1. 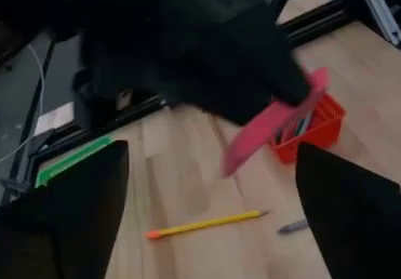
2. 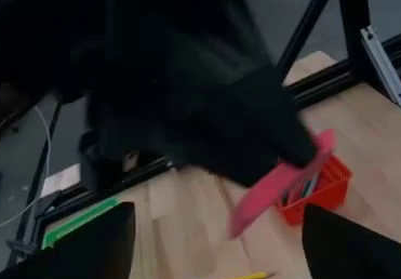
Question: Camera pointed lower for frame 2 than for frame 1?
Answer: no

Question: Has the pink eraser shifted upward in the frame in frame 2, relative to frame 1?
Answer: no

